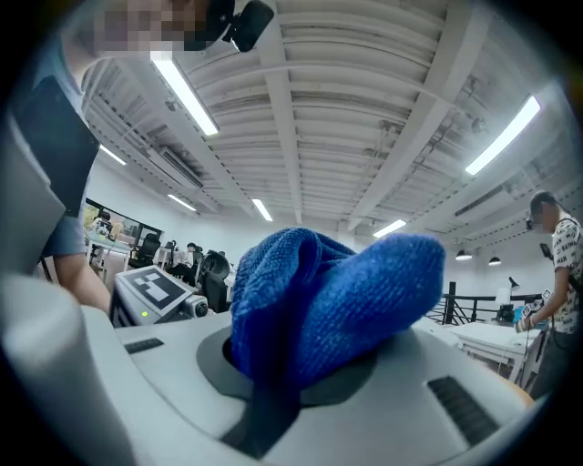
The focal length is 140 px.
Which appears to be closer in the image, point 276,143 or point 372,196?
point 276,143

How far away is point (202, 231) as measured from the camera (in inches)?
157.67

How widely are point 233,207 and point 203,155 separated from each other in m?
2.148

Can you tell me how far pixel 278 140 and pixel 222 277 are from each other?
199.1cm

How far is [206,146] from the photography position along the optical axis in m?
2.054

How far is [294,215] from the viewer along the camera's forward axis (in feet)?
12.868

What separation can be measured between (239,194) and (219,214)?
121.9cm

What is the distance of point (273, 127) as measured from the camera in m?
1.649

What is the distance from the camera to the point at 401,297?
59 mm

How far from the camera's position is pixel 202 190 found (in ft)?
12.040

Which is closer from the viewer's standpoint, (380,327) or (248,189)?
(380,327)

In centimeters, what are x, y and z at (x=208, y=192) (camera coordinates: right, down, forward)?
(-250.8, -118.9, 371.9)

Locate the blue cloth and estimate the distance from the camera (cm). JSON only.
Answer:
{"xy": [328, 300], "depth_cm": 7.6}

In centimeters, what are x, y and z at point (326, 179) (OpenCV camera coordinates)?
(65.6, -96.5, 242.0)

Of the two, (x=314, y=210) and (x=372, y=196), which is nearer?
(x=372, y=196)

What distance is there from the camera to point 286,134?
4.902 feet

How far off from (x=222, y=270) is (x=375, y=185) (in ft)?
8.069

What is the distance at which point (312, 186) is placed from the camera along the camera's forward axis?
8.814 ft
